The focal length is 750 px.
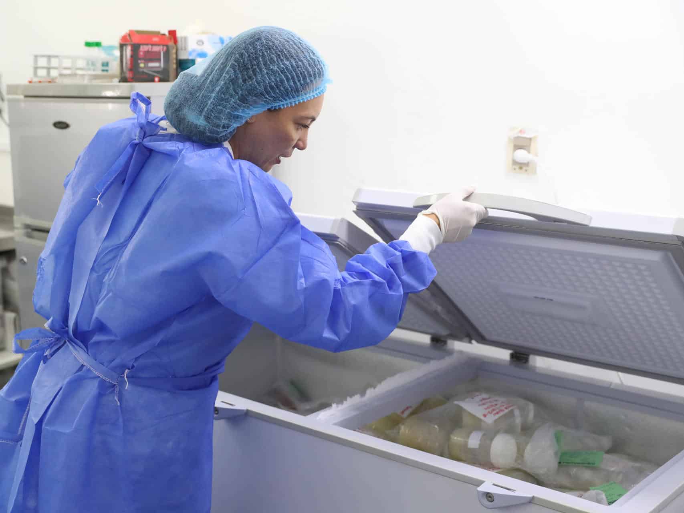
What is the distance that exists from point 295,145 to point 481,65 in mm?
1064

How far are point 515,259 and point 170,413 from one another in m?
0.67

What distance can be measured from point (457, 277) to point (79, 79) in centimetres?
168

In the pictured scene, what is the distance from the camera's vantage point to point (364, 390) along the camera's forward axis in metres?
1.93

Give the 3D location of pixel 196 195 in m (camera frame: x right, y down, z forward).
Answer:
(-0.20, -0.09, 1.04)

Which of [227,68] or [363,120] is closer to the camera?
[227,68]

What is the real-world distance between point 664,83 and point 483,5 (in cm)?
56

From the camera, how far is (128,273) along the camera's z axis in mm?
1088

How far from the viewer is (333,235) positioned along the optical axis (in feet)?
4.78

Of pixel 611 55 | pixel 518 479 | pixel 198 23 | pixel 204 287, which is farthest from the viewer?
pixel 198 23

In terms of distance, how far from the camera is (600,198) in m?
1.98

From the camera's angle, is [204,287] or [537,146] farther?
[537,146]

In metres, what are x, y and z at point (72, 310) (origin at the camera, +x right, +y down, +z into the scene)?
(-0.44, 0.09, 1.22)

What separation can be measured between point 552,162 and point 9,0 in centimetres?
258

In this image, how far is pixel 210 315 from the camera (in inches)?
45.4

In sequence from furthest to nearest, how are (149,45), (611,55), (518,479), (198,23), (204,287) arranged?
(198,23) → (149,45) → (611,55) → (518,479) → (204,287)

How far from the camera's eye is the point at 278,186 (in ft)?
3.60

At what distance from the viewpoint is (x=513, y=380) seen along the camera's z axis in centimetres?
175

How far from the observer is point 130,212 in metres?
1.15

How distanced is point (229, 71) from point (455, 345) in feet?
4.01

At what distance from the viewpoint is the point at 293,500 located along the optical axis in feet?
4.34

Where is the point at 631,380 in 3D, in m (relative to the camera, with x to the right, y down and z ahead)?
(0.75, 0.32, 1.94)

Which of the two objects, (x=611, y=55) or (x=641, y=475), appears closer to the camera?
(x=641, y=475)
